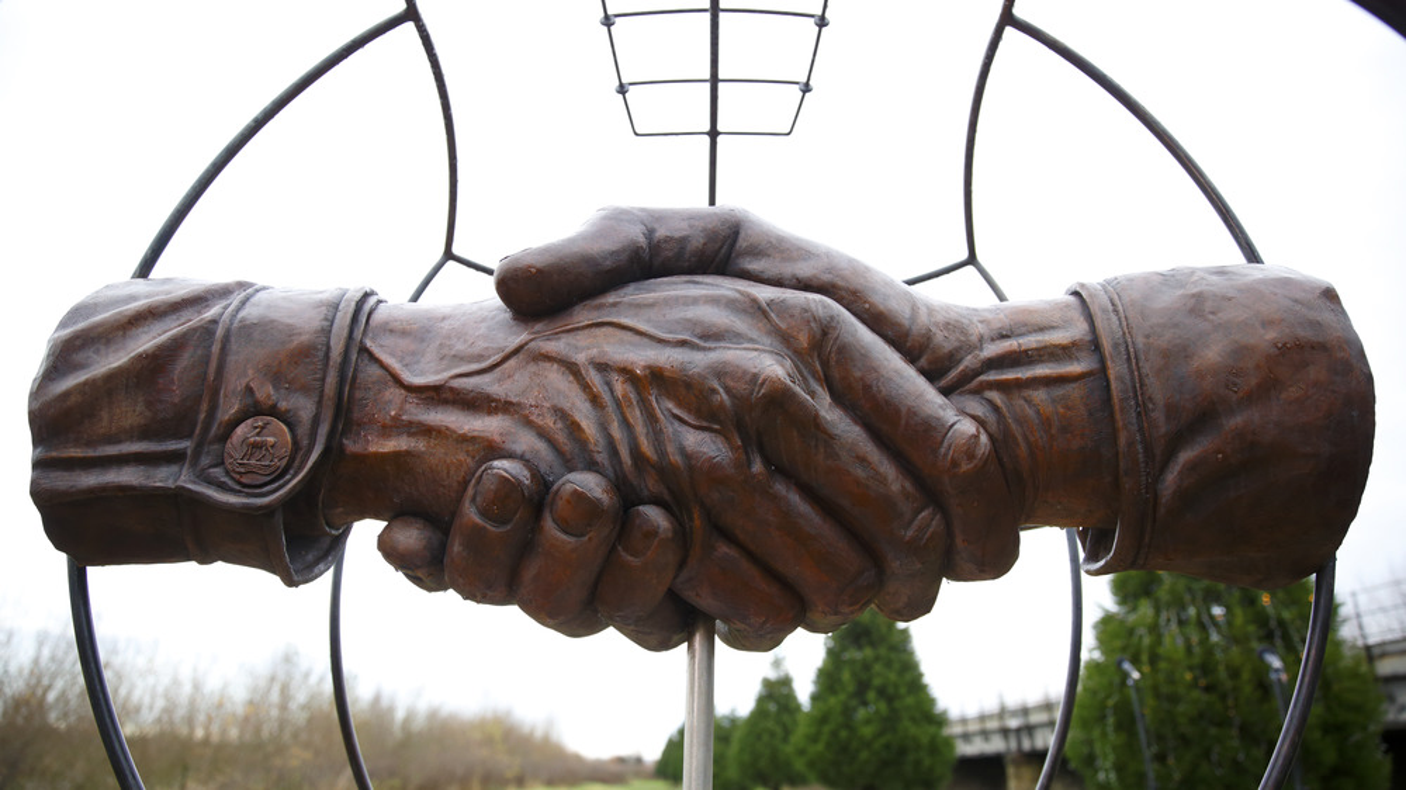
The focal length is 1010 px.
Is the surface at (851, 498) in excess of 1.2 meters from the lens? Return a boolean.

False

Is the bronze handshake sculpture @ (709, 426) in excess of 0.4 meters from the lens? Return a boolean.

True

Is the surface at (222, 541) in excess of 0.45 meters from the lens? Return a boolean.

True

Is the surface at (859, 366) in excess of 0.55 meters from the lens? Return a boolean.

True

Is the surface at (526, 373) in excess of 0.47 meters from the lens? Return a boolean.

True

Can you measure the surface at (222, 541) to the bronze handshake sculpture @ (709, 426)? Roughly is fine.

16 inches

